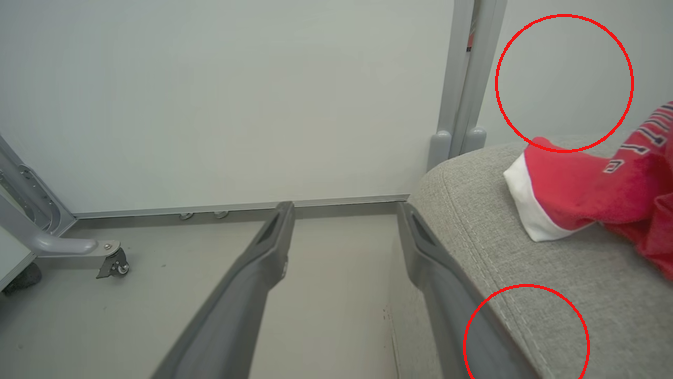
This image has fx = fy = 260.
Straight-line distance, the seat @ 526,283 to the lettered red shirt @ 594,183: 7 centimetres.
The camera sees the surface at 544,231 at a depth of 15 centimetres.
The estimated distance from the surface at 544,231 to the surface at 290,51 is 42 centimetres.
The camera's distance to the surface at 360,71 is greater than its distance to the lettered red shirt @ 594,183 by 31 centimetres.
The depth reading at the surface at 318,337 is 44 centimetres.
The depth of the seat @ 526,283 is 14 centimetres.
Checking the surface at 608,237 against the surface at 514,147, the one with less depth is the surface at 608,237.
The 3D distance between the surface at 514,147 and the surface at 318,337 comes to 41 centimetres.
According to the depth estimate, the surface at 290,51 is 43 centimetres from the camera.
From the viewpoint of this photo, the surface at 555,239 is 15 centimetres away.
